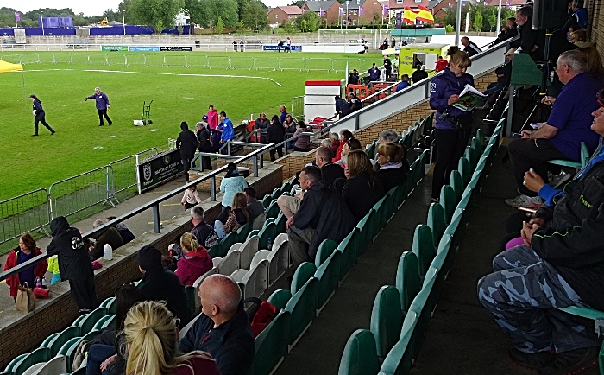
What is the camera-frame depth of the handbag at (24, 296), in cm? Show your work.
Edge pixels: (26, 284), (26, 312)
Actual span parallel to the image plane: about 34.2 cm
Apparent span = 312 - 284 = 28 px
Focal length: about 600 px
Depth = focal length * actual span / apparent span = 600 * 34.2 / 28 = 732.9 cm
